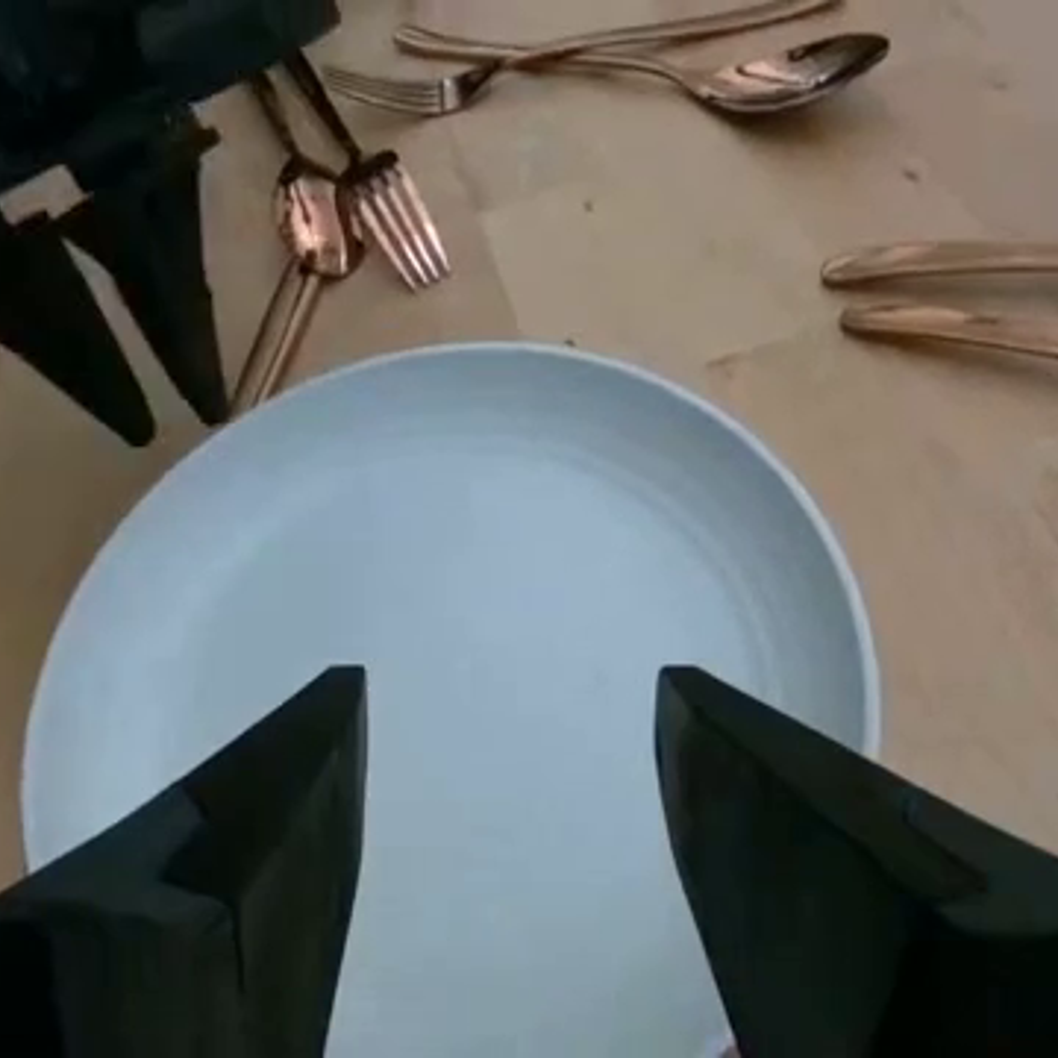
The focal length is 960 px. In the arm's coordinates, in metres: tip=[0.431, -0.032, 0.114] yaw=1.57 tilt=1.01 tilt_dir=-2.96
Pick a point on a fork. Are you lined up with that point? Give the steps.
Fork: pixel (427, 98)
Spot straight below the gripper: (625, 930)
Error right in the picture ≈ -0.039 m
Error up in the picture ≈ 0.321 m
Picture right, in the arm's axes = (cos(yaw), sin(yaw)) = (cos(1.57), sin(1.57)) = (0.001, 1.000)
Picture up, in the arm's axes = (-sin(yaw), cos(yaw)) = (-1.000, 0.001)
Move = error right * picture right + error up * picture up = -0.039 * (0.001, 1.000) + 0.321 * (-1.000, 0.001) = (-0.321, -0.039) m
New position = tip + move = (0.431, -0.032) + (-0.321, -0.039) = (0.110, -0.071) m
Length of the move = sqrt((-0.321)^2 + (-0.039)^2) = 0.323 m
Lined up (within 0.02 m)? 0.323 >= 0.02, so no
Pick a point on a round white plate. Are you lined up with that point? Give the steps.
Round white plate: pixel (492, 524)
Spot straight below the gripper: (625, 930)
Error right in the picture ≈ -0.023 m
Error up in the picture ≈ 0.105 m
Picture right, in the arm's axes = (cos(yaw), sin(yaw)) = (cos(1.57), sin(1.57)) = (0.001, 1.000)
Picture up, in the arm's axes = (-sin(yaw), cos(yaw)) = (-1.000, 0.001)
Move = error right * picture right + error up * picture up = -0.023 * (0.001, 1.000) + 0.105 * (-1.000, 0.001) = (-0.105, -0.023) m
New position = tip + move = (0.431, -0.032) + (-0.105, -0.023) = (0.326, -0.055) m
Length of the move = sqrt((-0.105)^2 + (-0.023)^2) = 0.107 m
Lined up (within 0.02 m)? 0.107 >= 0.02, so no
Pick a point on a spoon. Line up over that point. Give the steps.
Spoon: pixel (780, 83)
Spot straight below the gripper: (625, 930)
Error right in the picture ≈ 0.087 m
Error up in the picture ≈ 0.267 m
Picture right, in the arm's axes = (cos(yaw), sin(yaw)) = (cos(1.57), sin(1.57)) = (0.001, 1.000)
Picture up, in the arm's axes = (-sin(yaw), cos(yaw)) = (-1.000, 0.001)
Move = error right * picture right + error up * picture up = 0.087 * (0.001, 1.000) + 0.267 * (-1.000, 0.001) = (-0.267, 0.087) m
New position = tip + move = (0.431, -0.032) + (-0.267, 0.087) = (0.164, 0.055) m
Length of the move = sqrt((-0.267)^2 + 0.087^2) = 0.281 m
Already lined up (within 0.02 m)? 0.281 >= 0.02, so no
